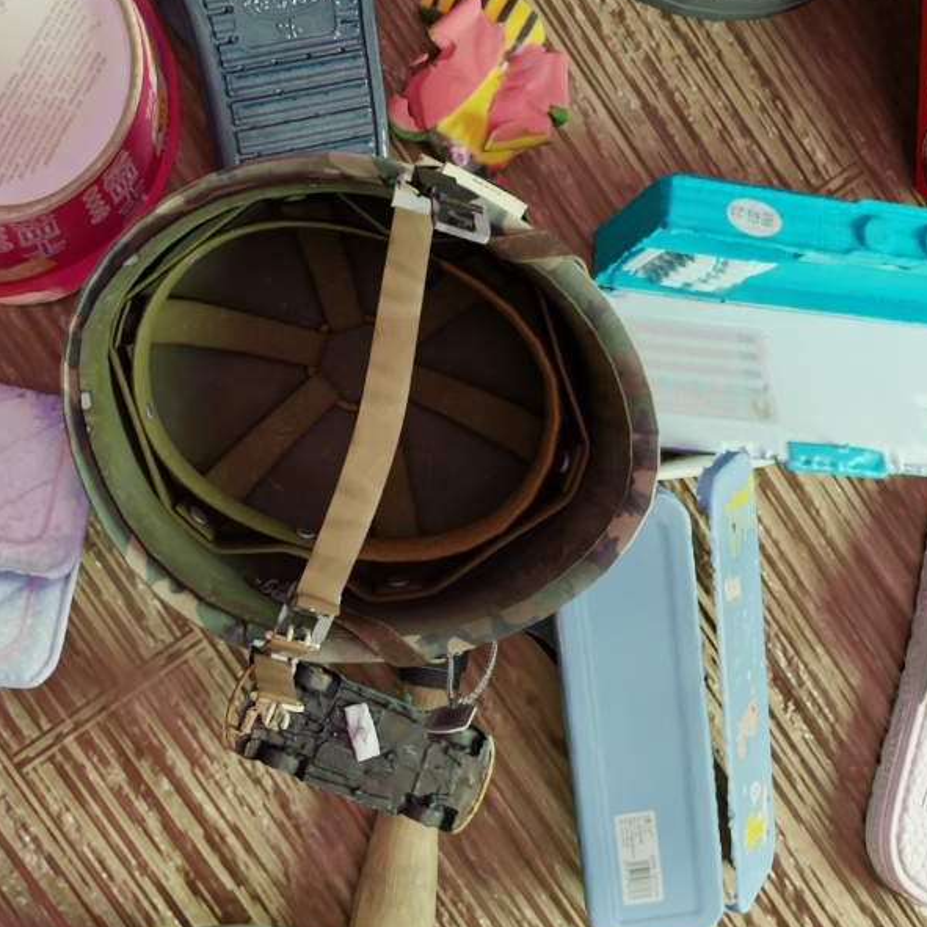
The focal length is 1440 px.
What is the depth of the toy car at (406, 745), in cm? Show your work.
Endpoints: (234, 692), (486, 791)
Actual span ≈ 11.4 cm
Span in the image = √((486 − 234)² + (791 − 692)²) = 271 px
Depth = focal length × actual span ÷ span in the image = 1440 × 11.4 ÷ 271 = 60.6 cm
